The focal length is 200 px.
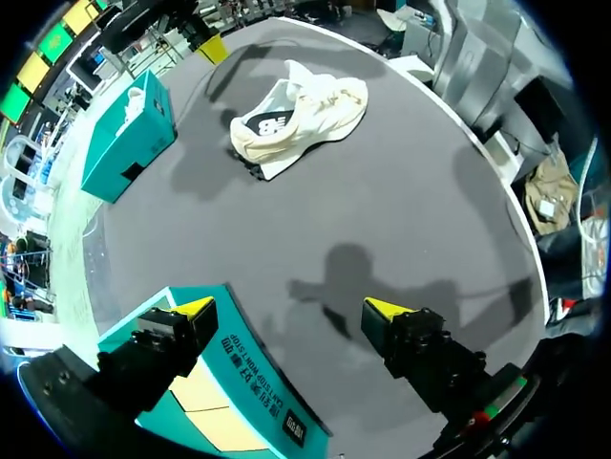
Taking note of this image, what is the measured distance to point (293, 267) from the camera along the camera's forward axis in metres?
0.31

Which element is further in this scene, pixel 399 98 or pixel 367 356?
pixel 399 98

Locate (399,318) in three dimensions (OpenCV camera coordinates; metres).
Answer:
(0.042, 0.037, 0.070)

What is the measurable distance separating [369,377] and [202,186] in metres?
0.47

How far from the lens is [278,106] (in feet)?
0.99

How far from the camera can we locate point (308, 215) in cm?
32.7

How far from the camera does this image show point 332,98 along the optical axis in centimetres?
28.5

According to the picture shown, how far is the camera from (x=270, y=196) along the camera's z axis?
1.129 ft

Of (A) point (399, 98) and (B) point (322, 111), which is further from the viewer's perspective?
(A) point (399, 98)

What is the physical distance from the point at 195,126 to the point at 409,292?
58.9cm

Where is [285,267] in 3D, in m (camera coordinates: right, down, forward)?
(-0.021, 0.060, 0.314)

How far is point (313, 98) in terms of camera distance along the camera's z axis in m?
0.26

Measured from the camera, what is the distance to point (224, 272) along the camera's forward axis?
1.071 ft

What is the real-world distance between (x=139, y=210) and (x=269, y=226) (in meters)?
0.36

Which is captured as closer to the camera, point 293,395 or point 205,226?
point 293,395

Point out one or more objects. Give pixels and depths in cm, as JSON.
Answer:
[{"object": "box wall", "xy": [239, 382], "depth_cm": 18.4}, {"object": "shoe", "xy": [301, 115], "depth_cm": 26.8}]

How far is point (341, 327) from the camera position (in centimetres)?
28.1

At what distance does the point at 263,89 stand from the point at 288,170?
26.5cm
